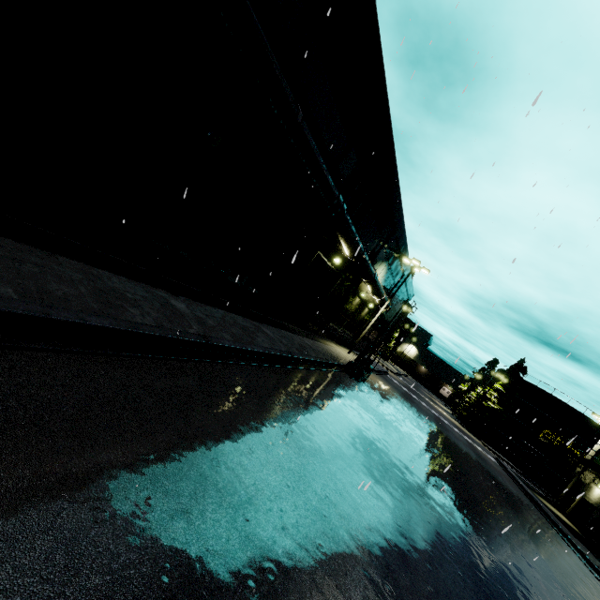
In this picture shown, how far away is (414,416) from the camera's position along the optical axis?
21.7 metres

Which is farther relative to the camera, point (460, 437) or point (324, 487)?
point (460, 437)

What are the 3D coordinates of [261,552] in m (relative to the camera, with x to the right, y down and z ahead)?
(-0.44, 2.84, 3.38)

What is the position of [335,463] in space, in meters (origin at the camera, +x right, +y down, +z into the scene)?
(0.77, 3.58, 6.56)

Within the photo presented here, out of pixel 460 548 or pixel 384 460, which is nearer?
pixel 460 548

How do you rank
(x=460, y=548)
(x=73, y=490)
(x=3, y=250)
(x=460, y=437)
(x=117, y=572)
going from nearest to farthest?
(x=117, y=572) → (x=73, y=490) → (x=3, y=250) → (x=460, y=548) → (x=460, y=437)

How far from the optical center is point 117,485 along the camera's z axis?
297cm

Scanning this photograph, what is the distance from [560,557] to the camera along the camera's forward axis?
1300 cm

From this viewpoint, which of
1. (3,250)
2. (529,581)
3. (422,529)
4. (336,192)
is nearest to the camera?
(3,250)

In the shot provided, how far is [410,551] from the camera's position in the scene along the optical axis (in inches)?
214

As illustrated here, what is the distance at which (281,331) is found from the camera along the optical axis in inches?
580

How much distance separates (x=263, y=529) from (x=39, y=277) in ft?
16.3

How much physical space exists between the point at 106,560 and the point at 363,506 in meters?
4.73

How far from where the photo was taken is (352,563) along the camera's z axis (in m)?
4.19

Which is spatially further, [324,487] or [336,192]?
[336,192]

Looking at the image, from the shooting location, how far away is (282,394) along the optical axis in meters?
8.14

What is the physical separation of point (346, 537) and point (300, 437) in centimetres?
218

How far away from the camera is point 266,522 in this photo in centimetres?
381

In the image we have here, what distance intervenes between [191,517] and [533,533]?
17817 mm

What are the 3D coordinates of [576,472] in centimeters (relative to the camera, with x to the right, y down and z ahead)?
(2689, 1685, 2922)

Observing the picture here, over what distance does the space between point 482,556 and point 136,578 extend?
875 cm

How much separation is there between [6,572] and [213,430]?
2832 millimetres

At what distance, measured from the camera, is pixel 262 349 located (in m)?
9.59
